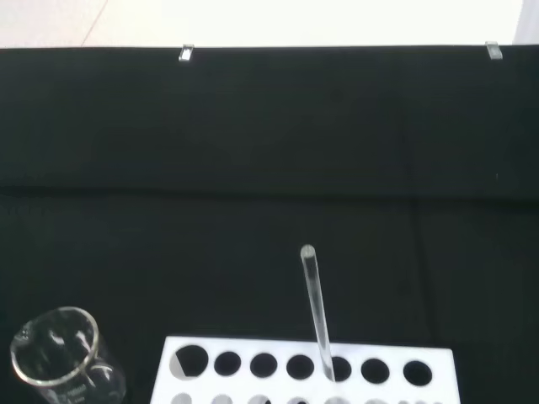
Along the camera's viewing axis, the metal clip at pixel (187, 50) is 87 centimeters out.
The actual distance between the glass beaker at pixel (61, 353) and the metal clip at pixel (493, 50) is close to 75 centimeters.
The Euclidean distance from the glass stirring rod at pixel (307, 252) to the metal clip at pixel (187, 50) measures 68 centimeters.
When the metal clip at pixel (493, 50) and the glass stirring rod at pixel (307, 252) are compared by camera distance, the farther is the metal clip.
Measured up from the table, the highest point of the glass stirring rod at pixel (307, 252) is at 25 centimeters.
